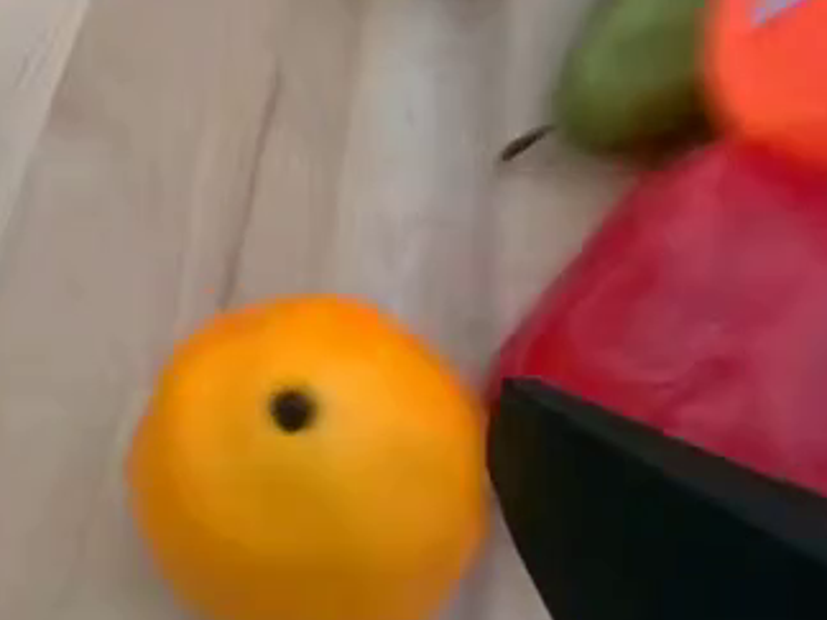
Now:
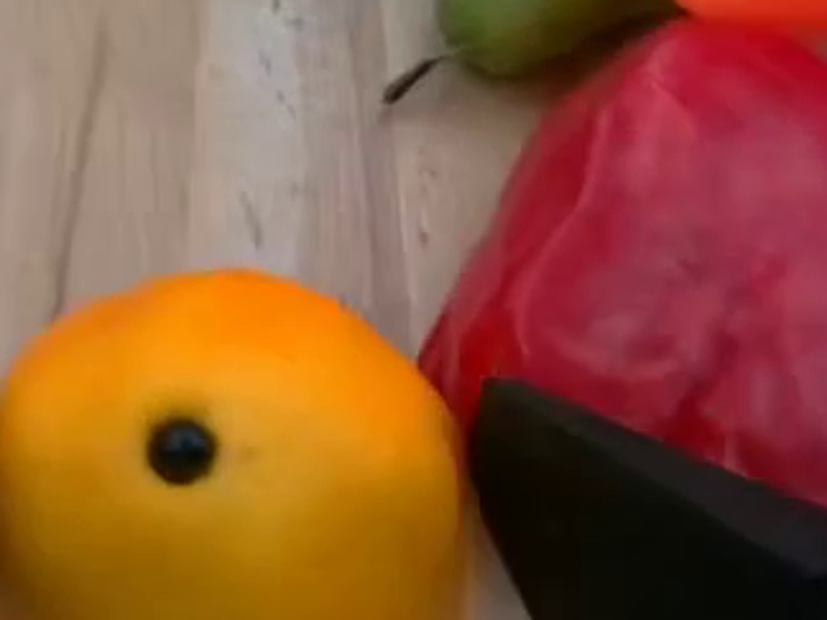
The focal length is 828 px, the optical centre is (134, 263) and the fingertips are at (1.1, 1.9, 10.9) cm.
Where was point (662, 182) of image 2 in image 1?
[689, 258]
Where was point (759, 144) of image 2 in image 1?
[768, 241]
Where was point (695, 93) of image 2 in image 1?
[727, 198]
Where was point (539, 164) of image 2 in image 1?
[621, 227]
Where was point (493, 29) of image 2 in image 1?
[597, 112]
